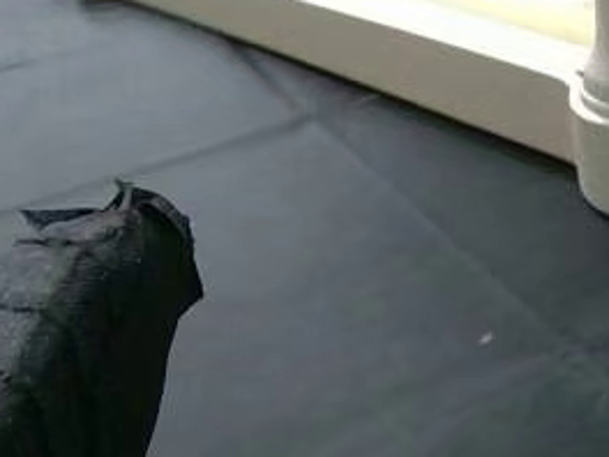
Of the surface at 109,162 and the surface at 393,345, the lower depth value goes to the surface at 393,345.
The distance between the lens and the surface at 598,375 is 21.1 centimeters.
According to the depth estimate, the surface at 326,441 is 21.1 centimeters from the camera.
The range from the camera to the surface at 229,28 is 45.8 centimeters.
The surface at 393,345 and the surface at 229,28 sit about 26.3 centimeters from each other.
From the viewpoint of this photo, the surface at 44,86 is 44.8 centimeters away.
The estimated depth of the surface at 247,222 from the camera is 30.2 centimeters.
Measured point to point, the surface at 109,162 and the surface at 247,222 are 8.3 centimeters apart.
